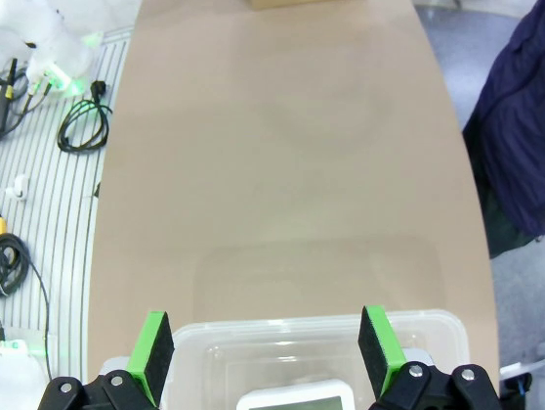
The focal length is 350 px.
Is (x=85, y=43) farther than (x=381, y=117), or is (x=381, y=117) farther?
(x=85, y=43)

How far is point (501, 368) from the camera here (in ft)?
3.430

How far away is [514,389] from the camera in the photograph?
3.330ft

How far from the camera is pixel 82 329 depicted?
23.62 inches

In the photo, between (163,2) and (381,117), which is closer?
(381,117)

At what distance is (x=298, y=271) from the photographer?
46.9cm

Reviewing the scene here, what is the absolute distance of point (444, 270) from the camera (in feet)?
1.464

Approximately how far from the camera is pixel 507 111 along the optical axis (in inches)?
20.98

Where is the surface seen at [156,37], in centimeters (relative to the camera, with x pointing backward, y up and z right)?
(-65.7, 34.9, -23.7)

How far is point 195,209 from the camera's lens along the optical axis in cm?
51.4

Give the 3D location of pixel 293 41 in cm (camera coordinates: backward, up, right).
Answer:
(-61.0, 30.1, 4.0)

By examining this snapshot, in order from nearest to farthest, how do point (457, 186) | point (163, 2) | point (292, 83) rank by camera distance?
point (457, 186) < point (292, 83) < point (163, 2)

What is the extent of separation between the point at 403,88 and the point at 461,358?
42.8cm

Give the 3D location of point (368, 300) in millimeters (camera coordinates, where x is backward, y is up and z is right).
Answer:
(-445, -125, 127)

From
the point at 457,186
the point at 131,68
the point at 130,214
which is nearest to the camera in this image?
the point at 457,186

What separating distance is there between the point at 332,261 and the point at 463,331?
19.8 centimetres

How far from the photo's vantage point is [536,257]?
1245 millimetres

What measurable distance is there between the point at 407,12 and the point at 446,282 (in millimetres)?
528

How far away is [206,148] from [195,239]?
14.7cm

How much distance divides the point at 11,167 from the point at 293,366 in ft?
2.792

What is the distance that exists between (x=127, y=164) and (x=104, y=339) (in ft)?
0.925

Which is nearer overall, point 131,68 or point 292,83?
point 292,83

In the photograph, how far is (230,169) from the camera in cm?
53.1
